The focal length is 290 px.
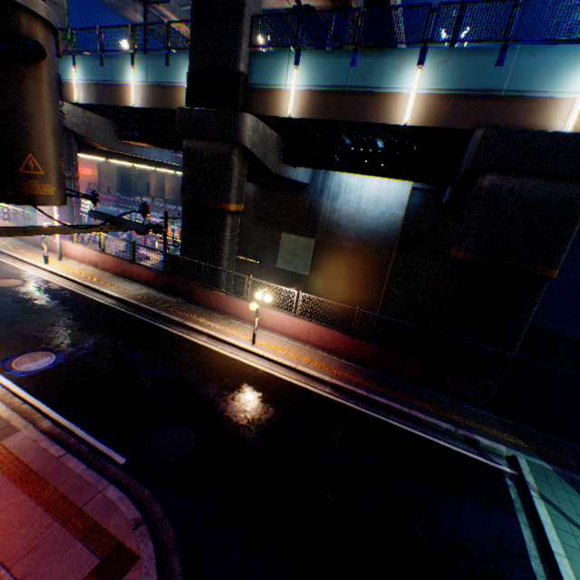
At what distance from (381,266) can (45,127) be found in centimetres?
2100

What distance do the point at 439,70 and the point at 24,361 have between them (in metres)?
17.3

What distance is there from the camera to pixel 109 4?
32906 mm

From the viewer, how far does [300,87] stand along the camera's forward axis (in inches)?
500

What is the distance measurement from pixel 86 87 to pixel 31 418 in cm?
1981

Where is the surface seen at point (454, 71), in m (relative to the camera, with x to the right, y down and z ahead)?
(5.91, -7.86, 10.41)

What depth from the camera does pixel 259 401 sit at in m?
9.16

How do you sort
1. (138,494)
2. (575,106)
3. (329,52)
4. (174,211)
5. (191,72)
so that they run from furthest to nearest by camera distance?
(174,211) → (191,72) → (329,52) → (575,106) → (138,494)

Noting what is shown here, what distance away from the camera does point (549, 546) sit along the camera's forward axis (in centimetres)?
610

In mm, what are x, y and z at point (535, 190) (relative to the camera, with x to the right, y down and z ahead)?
(8189, -3315, 9688)

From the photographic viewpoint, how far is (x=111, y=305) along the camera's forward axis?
13695 millimetres

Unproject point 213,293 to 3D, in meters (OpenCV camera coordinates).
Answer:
(-3.77, 0.16, 14.27)

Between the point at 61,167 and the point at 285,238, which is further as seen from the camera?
the point at 285,238

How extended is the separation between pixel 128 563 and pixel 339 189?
2156cm

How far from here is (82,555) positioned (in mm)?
4734

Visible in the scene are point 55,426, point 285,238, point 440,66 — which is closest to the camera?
point 55,426

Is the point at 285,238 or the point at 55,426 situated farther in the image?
the point at 285,238

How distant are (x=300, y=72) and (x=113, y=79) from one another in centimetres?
1176

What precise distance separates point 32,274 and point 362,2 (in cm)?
3288

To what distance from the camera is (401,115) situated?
37.4 feet

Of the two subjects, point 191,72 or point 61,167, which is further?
point 191,72

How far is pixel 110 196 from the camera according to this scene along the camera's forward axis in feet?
159

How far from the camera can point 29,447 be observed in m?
6.31
